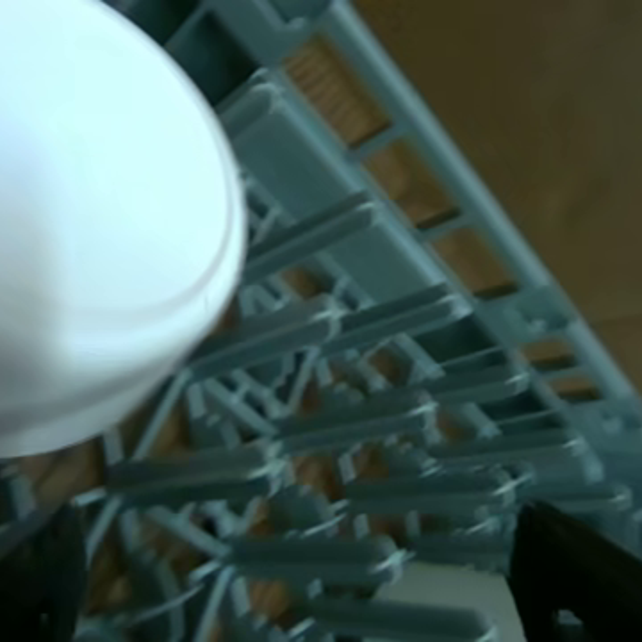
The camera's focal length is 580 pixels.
**Question:** Given the gripper's current pointing direction, how far ahead of the fingertips is the grey dish rack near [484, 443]?
**Answer:** 20.0 centimeters

**Question:** Does reaching the grey dish rack mean moving the hand left or right?
**Answer:** Right

